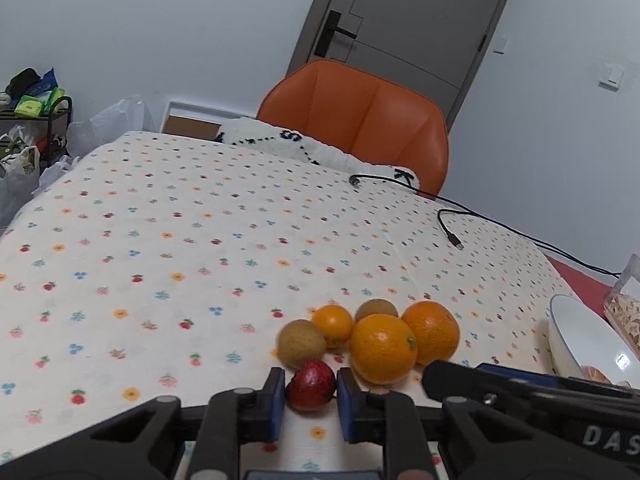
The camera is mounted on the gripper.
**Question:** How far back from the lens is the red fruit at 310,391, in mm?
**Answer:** The depth is 146mm.

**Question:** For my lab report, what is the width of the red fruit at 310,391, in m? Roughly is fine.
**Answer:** I'd put it at 0.02m.

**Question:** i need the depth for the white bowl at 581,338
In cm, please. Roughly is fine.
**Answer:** 32cm.

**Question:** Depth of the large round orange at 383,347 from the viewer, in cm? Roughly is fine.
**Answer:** Approximately 17cm.

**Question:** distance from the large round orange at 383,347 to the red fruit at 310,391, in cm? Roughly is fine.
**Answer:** Estimated: 5cm.

